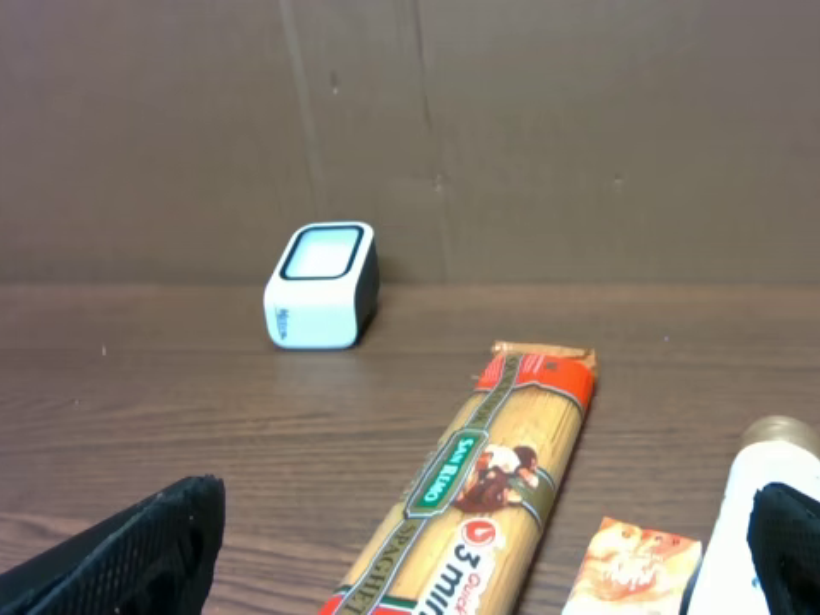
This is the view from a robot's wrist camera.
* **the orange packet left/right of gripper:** right
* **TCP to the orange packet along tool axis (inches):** 4.4
